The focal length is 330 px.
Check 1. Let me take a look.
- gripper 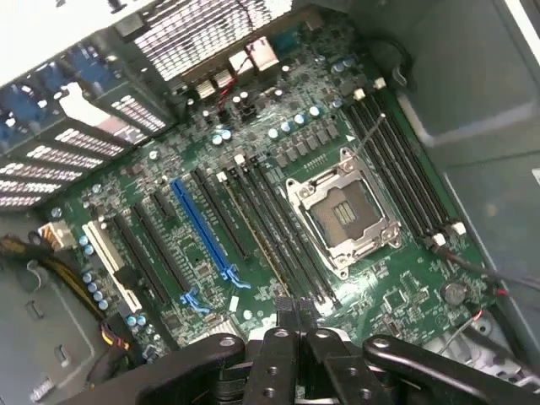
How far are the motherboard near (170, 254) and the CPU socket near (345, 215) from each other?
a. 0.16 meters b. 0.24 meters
a.
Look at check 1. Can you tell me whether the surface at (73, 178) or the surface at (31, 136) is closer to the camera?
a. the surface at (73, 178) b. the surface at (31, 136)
b.
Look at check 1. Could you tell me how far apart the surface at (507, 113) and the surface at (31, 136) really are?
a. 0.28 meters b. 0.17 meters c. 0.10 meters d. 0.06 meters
a.
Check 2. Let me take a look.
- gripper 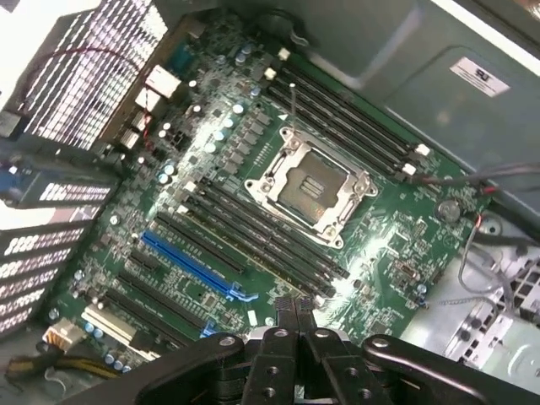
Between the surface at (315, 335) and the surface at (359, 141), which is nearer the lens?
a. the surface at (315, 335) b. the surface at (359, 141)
a.
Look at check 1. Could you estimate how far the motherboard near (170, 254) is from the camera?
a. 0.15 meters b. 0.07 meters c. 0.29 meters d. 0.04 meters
c.
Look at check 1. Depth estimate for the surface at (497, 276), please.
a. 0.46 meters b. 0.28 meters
b.
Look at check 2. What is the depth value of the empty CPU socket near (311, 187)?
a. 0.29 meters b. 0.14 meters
a.
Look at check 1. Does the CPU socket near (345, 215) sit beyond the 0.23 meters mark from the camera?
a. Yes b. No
a.
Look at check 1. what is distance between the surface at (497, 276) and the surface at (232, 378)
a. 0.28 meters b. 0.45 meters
a.
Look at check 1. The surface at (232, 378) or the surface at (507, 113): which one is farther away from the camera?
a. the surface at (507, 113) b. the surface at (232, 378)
a.
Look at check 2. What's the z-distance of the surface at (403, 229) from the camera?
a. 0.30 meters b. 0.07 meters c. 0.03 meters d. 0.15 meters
a.
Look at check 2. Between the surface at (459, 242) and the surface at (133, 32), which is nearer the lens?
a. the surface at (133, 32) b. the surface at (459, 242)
a.
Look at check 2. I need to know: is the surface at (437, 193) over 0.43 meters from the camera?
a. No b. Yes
a.
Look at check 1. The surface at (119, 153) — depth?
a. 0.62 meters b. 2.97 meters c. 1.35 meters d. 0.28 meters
d.
